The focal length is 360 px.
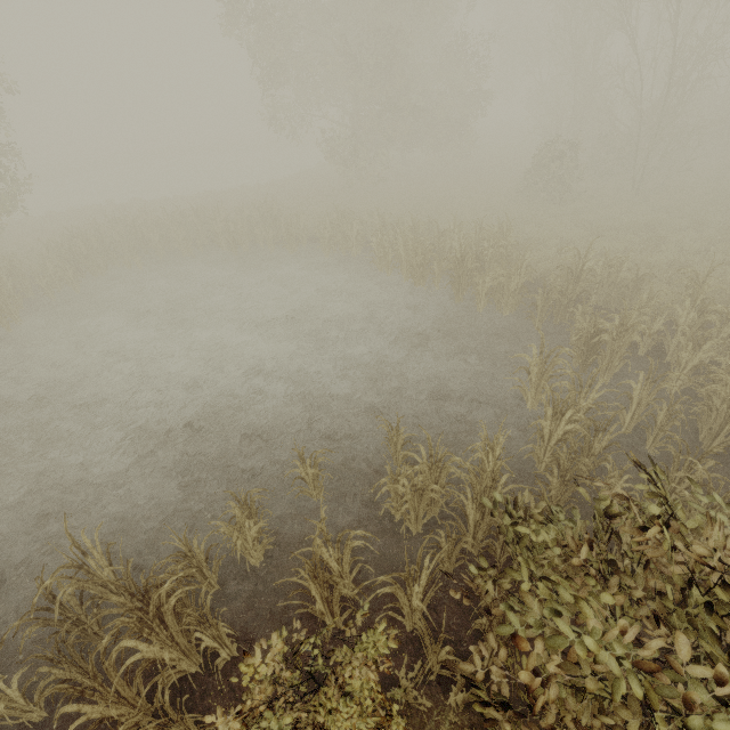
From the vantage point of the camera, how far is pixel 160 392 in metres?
9.66

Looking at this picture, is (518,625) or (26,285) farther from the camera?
(26,285)

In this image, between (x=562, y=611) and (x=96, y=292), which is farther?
(x=96, y=292)

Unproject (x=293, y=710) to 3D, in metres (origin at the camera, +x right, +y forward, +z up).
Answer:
(-0.40, 2.07, -1.96)

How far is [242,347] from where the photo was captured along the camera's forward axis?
11.1 metres

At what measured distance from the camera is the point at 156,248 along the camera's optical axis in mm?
17750

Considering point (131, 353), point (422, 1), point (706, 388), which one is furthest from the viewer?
point (422, 1)

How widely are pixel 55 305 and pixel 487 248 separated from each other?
1676cm

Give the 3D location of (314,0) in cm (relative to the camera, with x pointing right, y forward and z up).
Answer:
(-297, 2139, 2136)

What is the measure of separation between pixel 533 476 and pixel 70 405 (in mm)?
11188

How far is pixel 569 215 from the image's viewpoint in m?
17.5

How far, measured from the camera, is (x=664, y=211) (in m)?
16.2

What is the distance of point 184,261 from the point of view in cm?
1758

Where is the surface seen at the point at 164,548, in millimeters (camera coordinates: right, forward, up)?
(-3385, 6172, -3096)

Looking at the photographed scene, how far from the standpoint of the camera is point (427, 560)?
4.05 metres

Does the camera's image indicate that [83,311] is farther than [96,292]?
No

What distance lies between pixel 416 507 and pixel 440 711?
7.54 feet

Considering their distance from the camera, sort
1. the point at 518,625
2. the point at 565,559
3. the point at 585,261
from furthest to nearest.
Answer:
the point at 585,261
the point at 565,559
the point at 518,625

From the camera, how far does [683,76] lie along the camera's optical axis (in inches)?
640

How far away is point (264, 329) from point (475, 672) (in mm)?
10096

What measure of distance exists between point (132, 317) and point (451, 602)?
13644 mm

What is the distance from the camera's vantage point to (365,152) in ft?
70.0
